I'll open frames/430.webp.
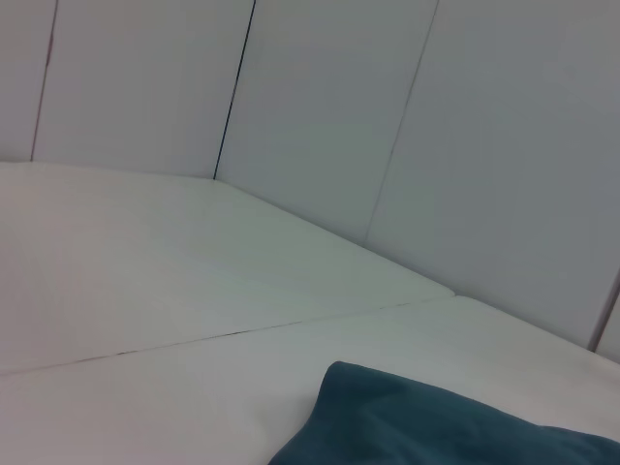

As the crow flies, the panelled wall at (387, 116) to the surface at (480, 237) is 25.3 cm.
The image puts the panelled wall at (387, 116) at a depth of 97.7 cm.
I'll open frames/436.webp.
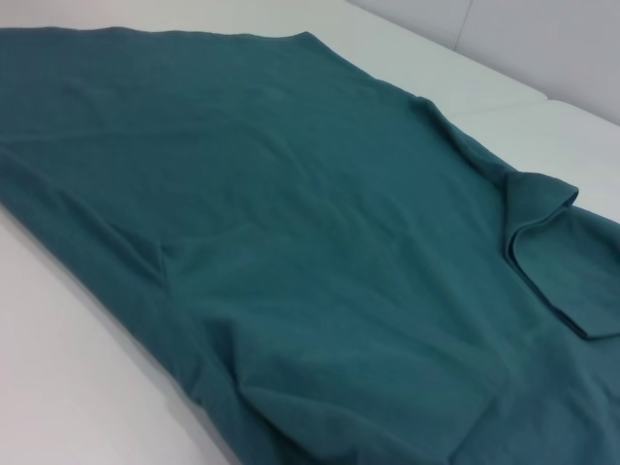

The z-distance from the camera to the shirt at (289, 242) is 39.7 cm.
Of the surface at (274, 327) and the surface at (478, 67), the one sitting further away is the surface at (478, 67).
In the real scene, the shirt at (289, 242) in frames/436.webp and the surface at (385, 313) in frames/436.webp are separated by 8.4 cm, point to point.
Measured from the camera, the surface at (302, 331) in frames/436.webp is 31.5 cm away.
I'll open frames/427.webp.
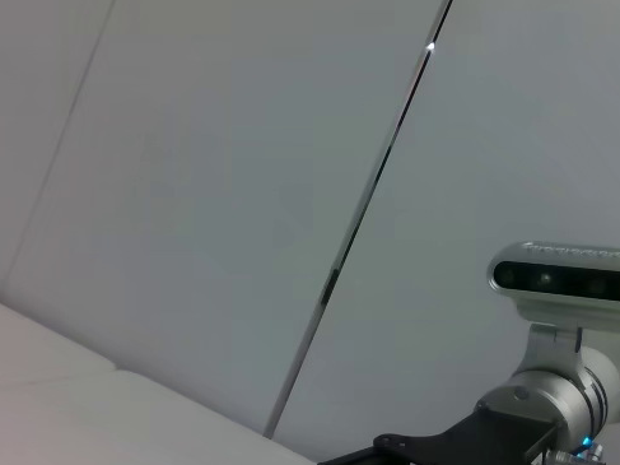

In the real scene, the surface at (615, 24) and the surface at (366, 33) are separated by 25.7 cm, point to point.
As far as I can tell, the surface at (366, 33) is 87.2 cm from the camera.
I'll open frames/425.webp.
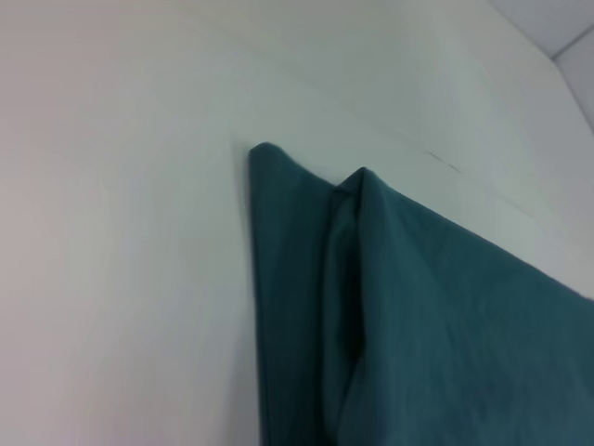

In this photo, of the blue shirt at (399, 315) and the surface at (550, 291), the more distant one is the surface at (550, 291).
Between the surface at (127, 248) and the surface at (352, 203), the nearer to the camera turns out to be the surface at (127, 248).
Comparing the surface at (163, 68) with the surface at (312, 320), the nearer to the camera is the surface at (312, 320).
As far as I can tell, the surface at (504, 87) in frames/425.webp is 83.3 cm from the camera.
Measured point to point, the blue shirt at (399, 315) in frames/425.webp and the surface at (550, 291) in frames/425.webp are 22.6 cm apart.
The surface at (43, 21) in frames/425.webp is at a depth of 29.6 cm.
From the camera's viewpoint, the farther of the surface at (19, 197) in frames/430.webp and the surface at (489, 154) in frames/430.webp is the surface at (489, 154) in frames/430.webp.
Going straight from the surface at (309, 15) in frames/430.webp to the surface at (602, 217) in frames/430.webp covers 60.3 cm.
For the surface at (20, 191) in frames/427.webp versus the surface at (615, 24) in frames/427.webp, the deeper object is the surface at (20, 191) in frames/427.webp.
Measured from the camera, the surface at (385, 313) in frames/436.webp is 35.2 cm away.
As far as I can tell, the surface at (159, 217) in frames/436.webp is 38.7 cm from the camera.
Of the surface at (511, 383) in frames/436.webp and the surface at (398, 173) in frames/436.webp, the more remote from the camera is the surface at (398, 173) in frames/436.webp.
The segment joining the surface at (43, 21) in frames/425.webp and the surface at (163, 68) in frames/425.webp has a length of 6.9 cm.
